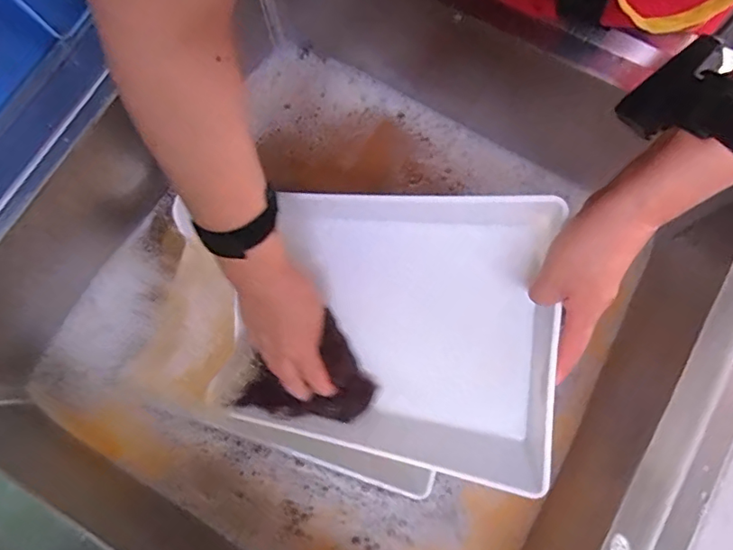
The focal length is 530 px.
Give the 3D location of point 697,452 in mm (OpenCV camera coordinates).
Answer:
(233, 125, 371)

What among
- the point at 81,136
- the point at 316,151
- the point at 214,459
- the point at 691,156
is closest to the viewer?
the point at 691,156

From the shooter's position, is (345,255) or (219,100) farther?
(345,255)

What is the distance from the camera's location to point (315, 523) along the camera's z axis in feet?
1.687

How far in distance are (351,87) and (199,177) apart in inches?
14.06

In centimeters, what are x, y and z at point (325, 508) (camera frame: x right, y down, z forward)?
(-4.0, 22.9, 51.8)

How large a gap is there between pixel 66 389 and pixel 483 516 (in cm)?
44.7

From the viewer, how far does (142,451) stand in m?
0.538

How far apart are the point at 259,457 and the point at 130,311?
8.41 inches

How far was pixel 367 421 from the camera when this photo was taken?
0.512m

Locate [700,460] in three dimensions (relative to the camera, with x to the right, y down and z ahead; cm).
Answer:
(23.4, 13.0, 36.9)

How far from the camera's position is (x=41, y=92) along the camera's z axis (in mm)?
459

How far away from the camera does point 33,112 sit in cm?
45.8

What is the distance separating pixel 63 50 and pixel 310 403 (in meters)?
0.390

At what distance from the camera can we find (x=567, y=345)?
0.388 metres

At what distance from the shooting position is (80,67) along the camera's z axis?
18.28 inches

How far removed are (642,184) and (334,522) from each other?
406 millimetres

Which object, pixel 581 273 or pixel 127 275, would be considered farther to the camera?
pixel 127 275

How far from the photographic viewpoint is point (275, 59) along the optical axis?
0.656 m

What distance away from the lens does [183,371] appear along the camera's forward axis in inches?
22.16

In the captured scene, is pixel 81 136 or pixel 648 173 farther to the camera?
pixel 81 136

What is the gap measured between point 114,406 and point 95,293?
0.405 ft

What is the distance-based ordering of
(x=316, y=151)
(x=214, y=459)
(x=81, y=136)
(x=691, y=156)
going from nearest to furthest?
(x=691, y=156) → (x=81, y=136) → (x=214, y=459) → (x=316, y=151)
